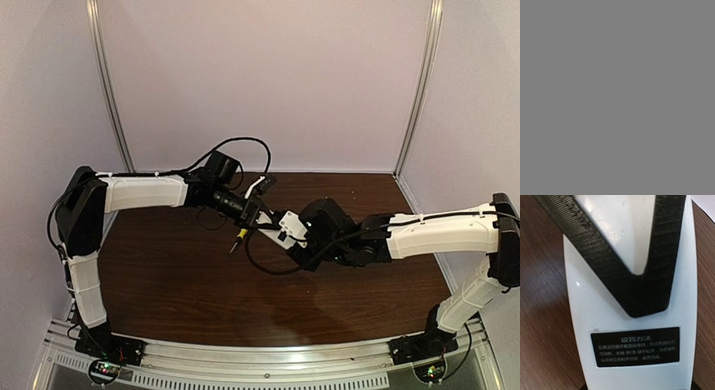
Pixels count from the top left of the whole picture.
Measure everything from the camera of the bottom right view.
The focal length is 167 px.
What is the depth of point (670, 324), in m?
0.064
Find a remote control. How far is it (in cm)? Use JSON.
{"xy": [637, 379], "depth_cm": 7.0}
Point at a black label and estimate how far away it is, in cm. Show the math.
Location: (637, 348)
Endpoints: (594, 351), (679, 344)
Apparent size = √((679 - 594)² + (351 - 344)²) = 85 px
True size ≈ 3.6 cm
Distance = focal length · true size / apparent size = 167 · 3.6 / 85 = 7.1 cm
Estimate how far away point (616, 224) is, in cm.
5.4
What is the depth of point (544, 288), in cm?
21.0
